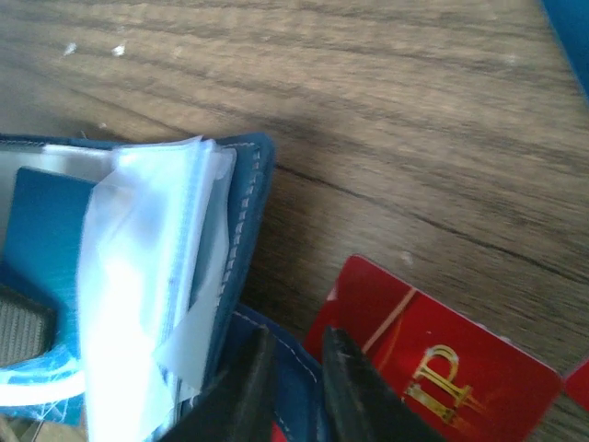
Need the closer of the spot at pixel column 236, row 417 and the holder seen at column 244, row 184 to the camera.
The spot at pixel column 236, row 417.
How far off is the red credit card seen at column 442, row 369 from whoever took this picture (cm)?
8.7 cm.
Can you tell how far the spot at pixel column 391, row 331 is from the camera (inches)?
3.6 in.
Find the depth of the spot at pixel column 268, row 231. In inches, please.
4.3 in.
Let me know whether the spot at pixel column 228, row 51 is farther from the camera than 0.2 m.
Nope.
